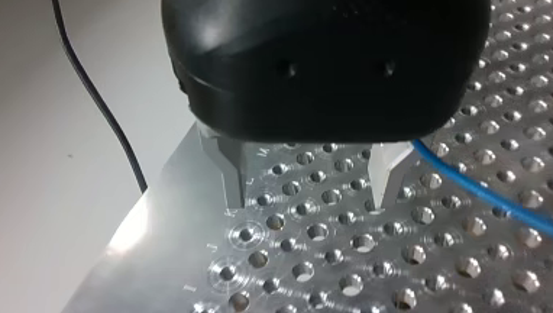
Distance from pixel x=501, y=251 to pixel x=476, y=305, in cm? 2.6
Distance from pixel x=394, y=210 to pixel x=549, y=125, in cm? 8.8
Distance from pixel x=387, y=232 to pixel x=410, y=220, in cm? 1.1
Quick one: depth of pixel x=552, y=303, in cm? 15.6
